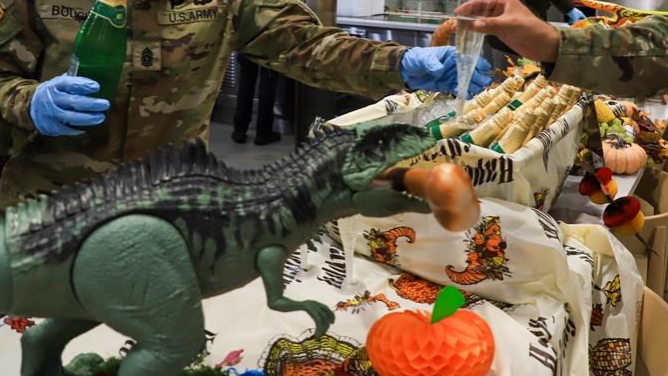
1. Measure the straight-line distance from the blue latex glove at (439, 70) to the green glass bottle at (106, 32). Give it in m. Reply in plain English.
The direct distance between the blue latex glove at (439, 70) and the green glass bottle at (106, 32) works out to 0.60 m.
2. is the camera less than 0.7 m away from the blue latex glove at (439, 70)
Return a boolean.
false
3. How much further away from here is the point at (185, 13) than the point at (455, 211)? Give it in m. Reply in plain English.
Measured from the camera, the point at (185, 13) sits behind the point at (455, 211) by 0.67 m.
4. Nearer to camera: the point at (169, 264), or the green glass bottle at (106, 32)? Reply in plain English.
Depth-wise, of the point at (169, 264) and the green glass bottle at (106, 32), the nearer is the point at (169, 264).
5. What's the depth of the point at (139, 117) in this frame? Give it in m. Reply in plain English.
The camera is separated from the point at (139, 117) by 1.79 m.
